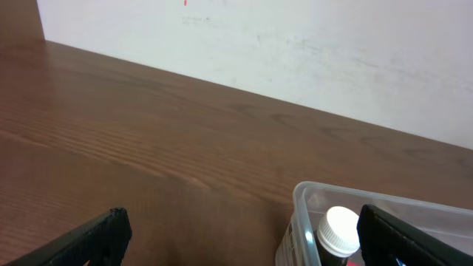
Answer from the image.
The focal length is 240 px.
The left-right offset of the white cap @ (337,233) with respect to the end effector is 2.7 inches right.
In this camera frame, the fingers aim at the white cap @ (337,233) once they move down.
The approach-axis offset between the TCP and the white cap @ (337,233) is 1.7 inches.
